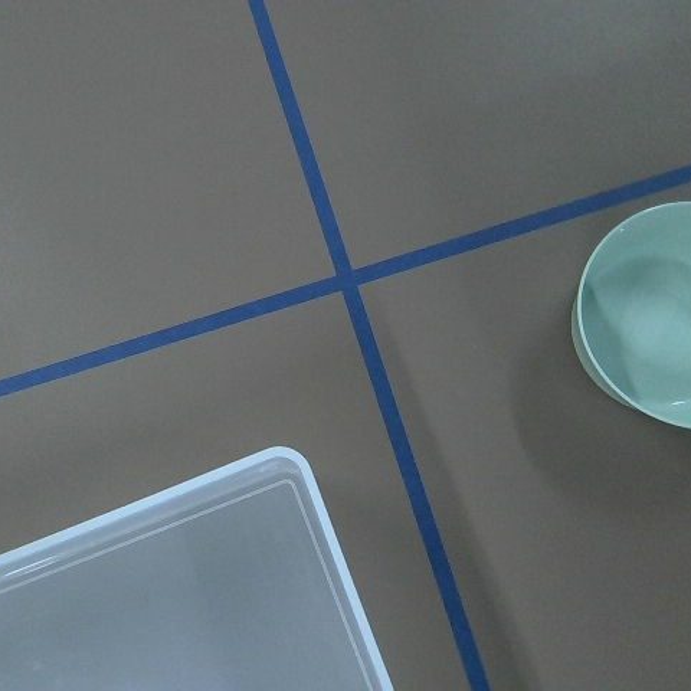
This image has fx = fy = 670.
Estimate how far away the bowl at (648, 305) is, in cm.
36.8
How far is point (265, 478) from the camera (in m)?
0.39
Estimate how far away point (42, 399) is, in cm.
40.7
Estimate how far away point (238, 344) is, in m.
0.40
